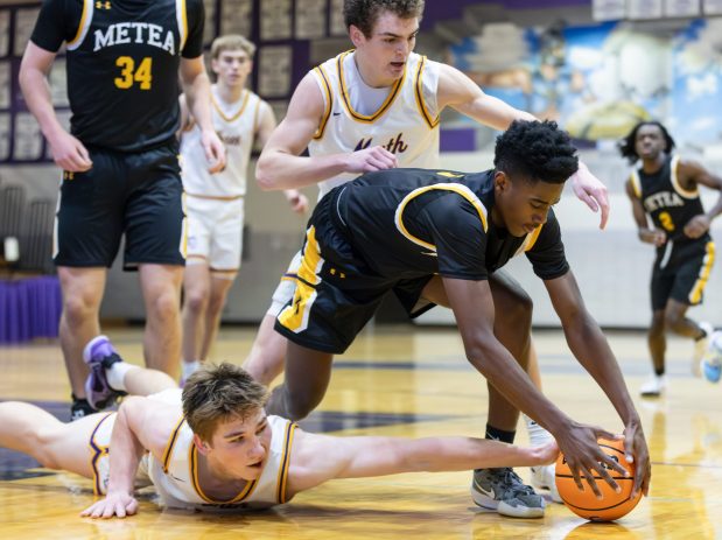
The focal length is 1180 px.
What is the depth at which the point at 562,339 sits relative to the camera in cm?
1409

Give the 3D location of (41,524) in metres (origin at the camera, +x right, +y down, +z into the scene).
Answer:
(-0.97, 0.77, 3.61)

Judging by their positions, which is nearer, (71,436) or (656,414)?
(71,436)

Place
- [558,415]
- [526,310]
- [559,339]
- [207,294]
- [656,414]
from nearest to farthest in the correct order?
[558,415], [526,310], [656,414], [207,294], [559,339]

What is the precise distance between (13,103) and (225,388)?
15.2m

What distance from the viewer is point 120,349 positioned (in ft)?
39.3

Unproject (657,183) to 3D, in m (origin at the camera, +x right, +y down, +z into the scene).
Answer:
(2.27, -0.66, 9.09)

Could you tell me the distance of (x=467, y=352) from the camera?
335 cm

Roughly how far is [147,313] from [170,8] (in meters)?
1.42

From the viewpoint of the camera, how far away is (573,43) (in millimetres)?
15000

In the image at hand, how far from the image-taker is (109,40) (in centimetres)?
535

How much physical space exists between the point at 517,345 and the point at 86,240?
227 cm

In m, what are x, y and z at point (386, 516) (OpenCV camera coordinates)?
(0.08, 0.79, 3.82)

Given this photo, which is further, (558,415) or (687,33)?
(687,33)

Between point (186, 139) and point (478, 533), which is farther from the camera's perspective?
point (186, 139)

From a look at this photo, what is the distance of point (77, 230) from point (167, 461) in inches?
72.9

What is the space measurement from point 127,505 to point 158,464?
0.68ft

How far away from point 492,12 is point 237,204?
761 cm

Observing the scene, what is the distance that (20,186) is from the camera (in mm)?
17516

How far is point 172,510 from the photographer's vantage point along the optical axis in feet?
12.9

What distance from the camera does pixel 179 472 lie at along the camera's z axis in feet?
12.5

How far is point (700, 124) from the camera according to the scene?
47.6 ft

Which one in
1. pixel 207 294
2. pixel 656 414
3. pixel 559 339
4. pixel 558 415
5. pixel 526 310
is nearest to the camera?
pixel 558 415
